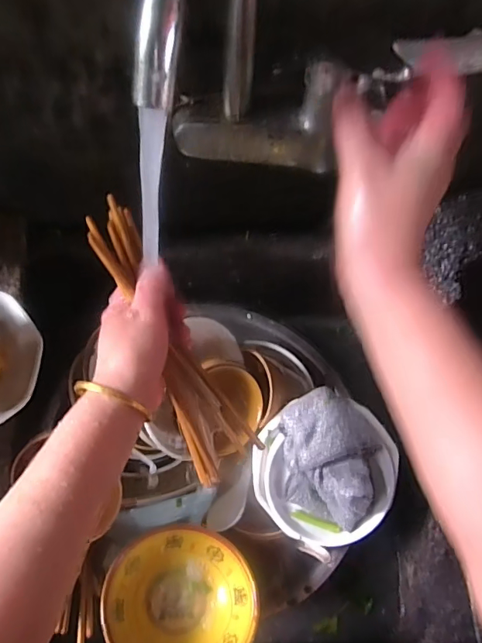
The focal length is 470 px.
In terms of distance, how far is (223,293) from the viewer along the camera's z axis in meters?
0.684

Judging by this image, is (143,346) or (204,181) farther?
(204,181)

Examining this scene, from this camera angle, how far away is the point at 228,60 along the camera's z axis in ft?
1.254

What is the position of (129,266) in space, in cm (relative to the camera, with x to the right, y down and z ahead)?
(-8.4, -3.6, 35.8)

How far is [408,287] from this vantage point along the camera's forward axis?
30.5 cm

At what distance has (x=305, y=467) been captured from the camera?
1.755ft

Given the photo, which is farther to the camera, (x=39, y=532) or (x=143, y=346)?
(x=143, y=346)

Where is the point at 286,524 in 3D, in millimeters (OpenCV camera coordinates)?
(55, 252, 543)

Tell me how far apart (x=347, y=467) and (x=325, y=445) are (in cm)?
3.6

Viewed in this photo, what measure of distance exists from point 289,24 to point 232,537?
0.540 m

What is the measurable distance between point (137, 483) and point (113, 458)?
24.8 cm

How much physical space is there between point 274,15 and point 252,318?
330mm

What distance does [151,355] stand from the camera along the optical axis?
32.3 centimetres

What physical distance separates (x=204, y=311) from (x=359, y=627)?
19.67 inches

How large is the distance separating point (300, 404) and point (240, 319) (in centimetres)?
17.3

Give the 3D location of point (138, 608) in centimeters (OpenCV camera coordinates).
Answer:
(-12.1, 33.9, 48.5)

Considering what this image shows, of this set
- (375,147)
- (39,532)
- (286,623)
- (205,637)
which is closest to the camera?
(39,532)

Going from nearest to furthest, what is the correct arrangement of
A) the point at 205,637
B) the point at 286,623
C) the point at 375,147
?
the point at 375,147
the point at 205,637
the point at 286,623

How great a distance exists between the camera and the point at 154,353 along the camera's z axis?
32.5 cm

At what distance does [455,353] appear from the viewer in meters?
0.299

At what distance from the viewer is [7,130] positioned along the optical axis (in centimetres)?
54.4

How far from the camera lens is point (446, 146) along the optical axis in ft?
1.028

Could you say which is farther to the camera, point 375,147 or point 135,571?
point 135,571
